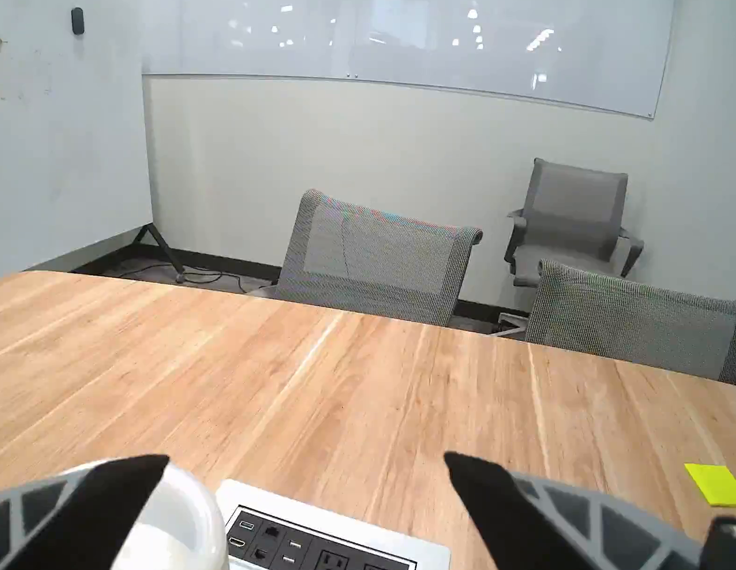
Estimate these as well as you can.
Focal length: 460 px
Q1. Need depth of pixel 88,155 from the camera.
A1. 2.20 m

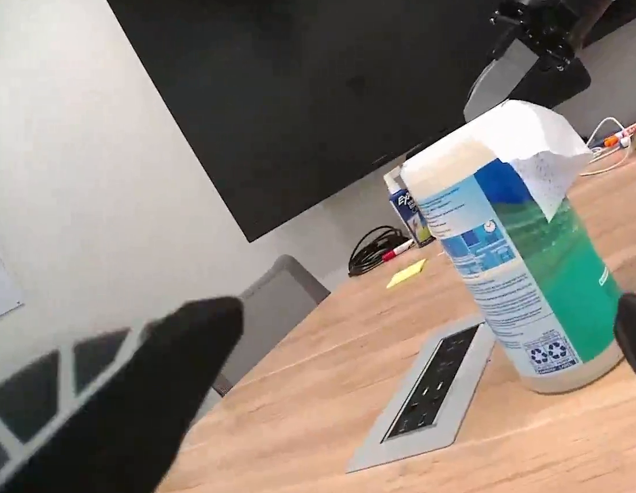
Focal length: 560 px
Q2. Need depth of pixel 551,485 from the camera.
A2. 0.34 m

